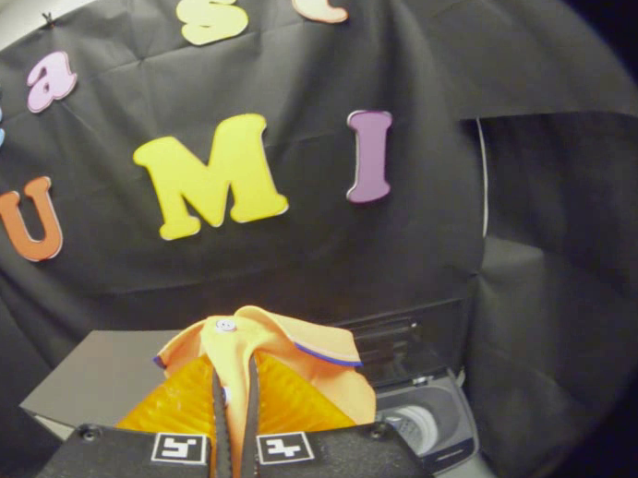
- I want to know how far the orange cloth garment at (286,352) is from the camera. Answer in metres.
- 0.144 metres
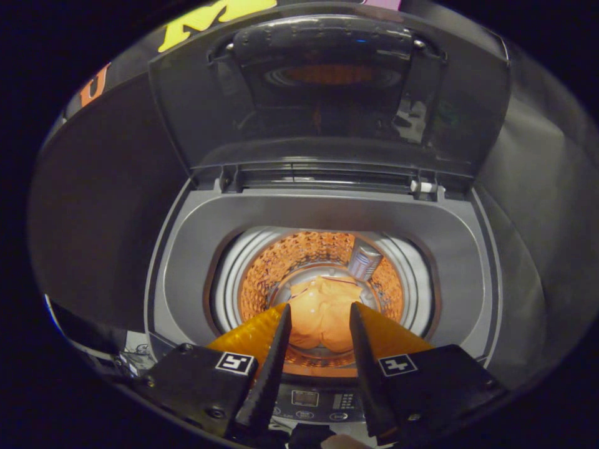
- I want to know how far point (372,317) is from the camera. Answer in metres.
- 0.113 metres
